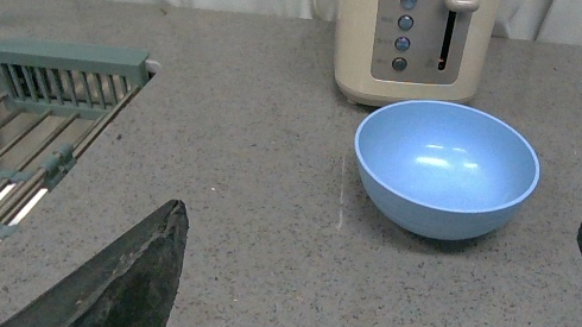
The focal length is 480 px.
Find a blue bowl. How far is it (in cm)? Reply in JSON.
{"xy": [444, 168], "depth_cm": 41.5}
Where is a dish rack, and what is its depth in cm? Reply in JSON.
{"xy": [38, 100], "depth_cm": 61.4}
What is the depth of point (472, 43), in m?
0.449
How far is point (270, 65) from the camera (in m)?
0.588
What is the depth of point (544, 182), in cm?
42.5
